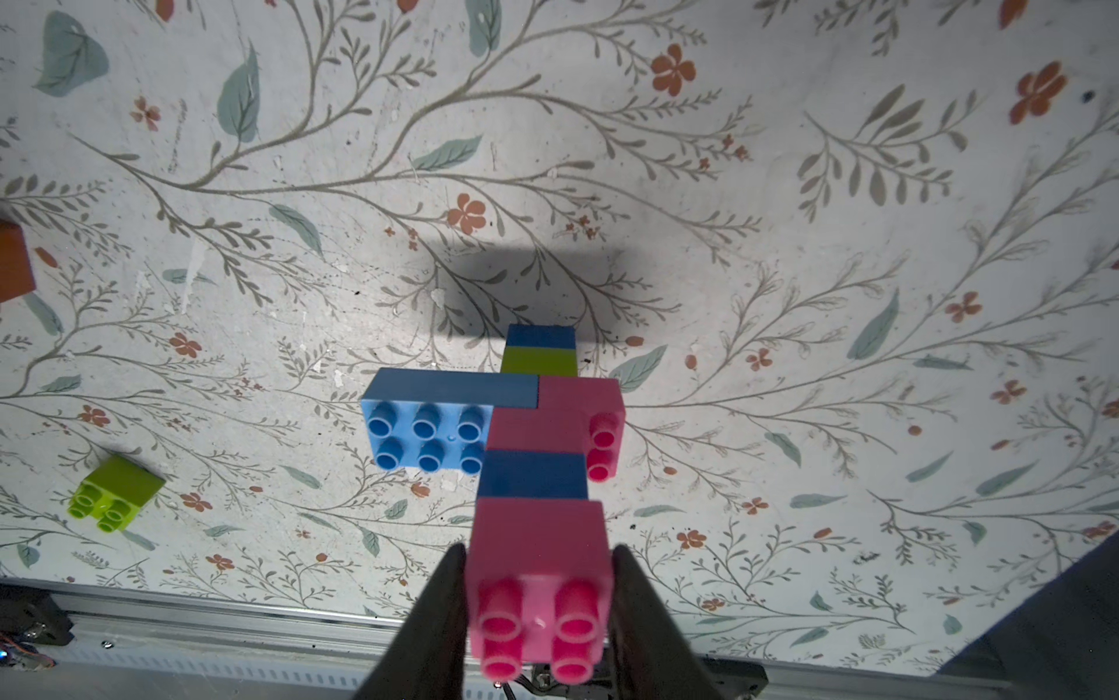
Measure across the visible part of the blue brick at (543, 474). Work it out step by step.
Real size ~ 3.0 cm
Edge pixels: (481, 474), (586, 475)
Size in pixels = sqrt((586 - 481)**2 + (475 - 474)**2) = 105 px
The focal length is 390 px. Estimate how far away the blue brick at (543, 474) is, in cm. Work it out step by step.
Distance = focal length * real size / size in pixels = 390 * 3.0 / 105 = 11.1 cm
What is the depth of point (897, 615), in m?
0.30
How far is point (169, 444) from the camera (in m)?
0.23
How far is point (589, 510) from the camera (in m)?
0.09
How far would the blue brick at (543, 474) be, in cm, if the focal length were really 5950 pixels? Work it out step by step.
Distance = focal length * real size / size in pixels = 5950 * 3.0 / 105 = 170.0 cm
